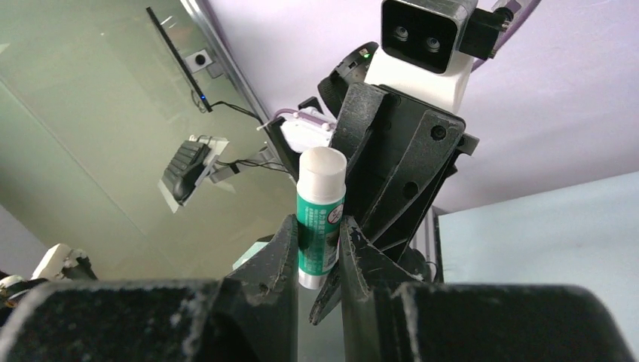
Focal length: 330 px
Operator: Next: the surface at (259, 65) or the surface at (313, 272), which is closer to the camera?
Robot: The surface at (313, 272).
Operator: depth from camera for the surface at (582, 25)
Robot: 57 centimeters.
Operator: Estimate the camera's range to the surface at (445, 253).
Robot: 69 centimeters.
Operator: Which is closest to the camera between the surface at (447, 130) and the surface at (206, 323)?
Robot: The surface at (206, 323).
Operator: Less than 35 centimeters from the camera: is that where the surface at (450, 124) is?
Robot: Yes.
